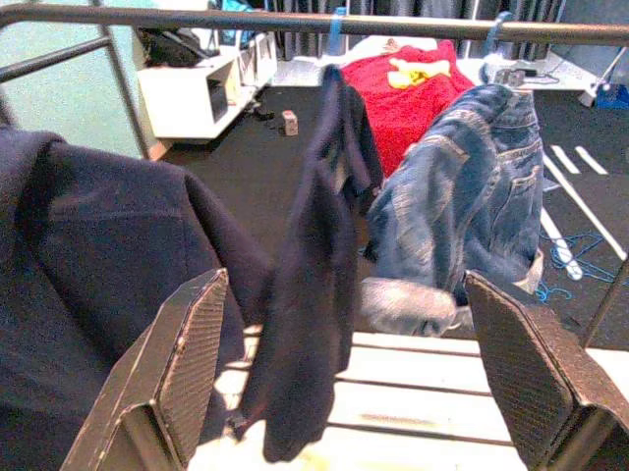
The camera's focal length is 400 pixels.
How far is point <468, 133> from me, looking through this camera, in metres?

0.336 m

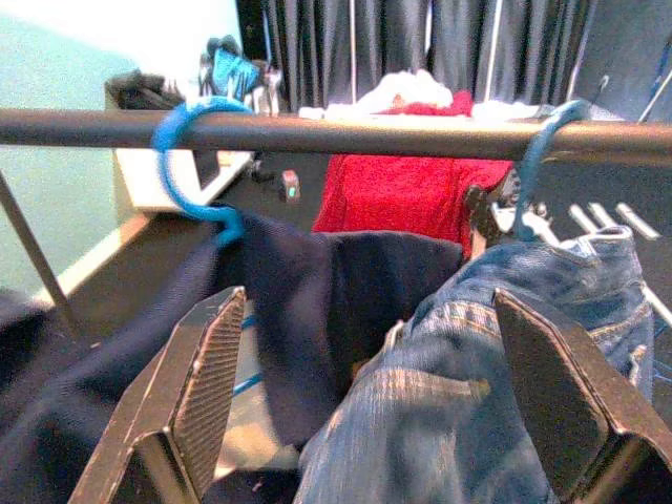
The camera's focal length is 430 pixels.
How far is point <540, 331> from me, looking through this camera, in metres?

0.089 m

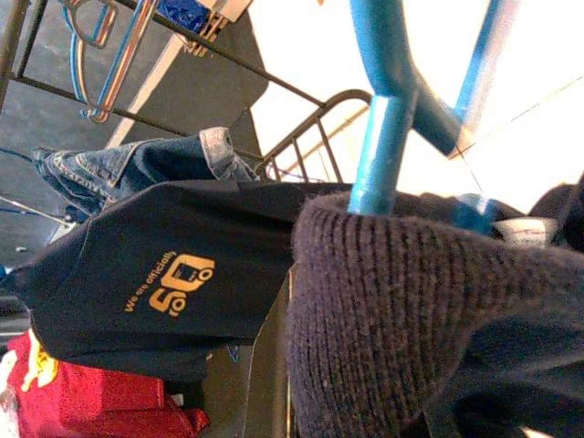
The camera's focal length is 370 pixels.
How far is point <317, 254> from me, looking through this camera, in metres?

0.063 m

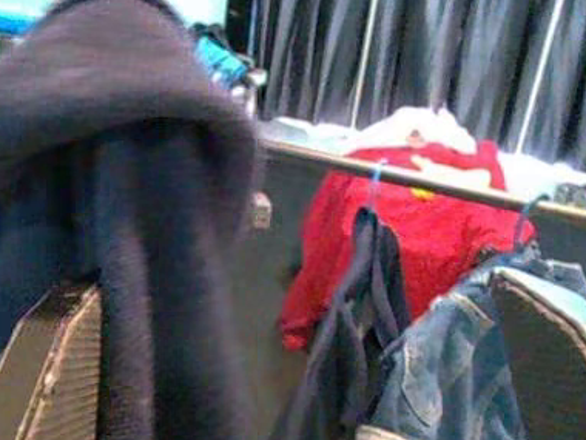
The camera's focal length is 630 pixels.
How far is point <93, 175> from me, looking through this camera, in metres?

0.097 m

